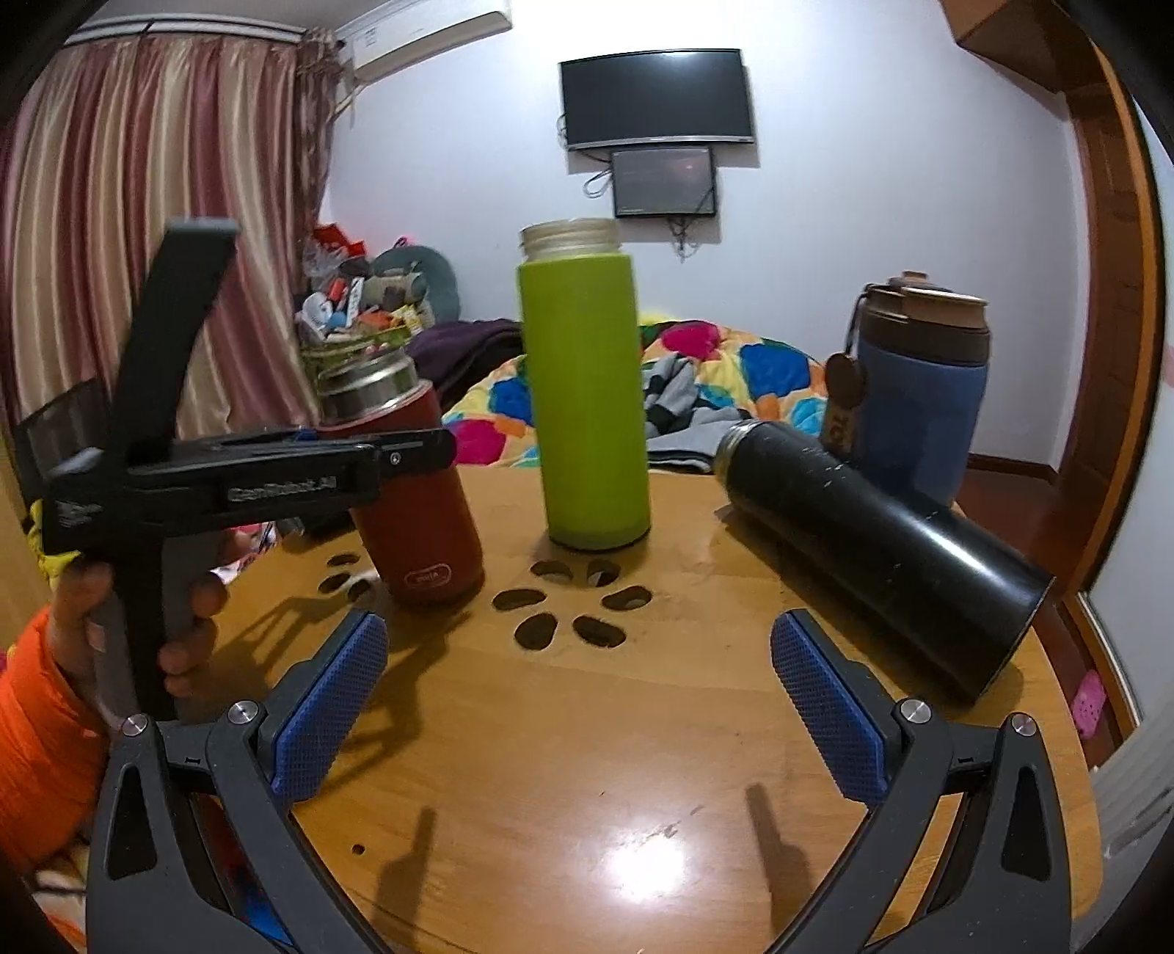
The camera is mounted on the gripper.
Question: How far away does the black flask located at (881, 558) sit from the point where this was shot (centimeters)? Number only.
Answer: 16.0

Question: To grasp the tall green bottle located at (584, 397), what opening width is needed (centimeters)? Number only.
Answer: 5.8

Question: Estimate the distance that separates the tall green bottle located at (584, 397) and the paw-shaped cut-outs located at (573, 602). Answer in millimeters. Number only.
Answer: 104

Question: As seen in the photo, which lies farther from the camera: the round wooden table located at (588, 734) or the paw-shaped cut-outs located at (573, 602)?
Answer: paw-shaped cut-outs

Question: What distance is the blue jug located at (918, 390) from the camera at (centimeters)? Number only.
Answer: 17.5

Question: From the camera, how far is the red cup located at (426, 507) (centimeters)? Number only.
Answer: 20.4

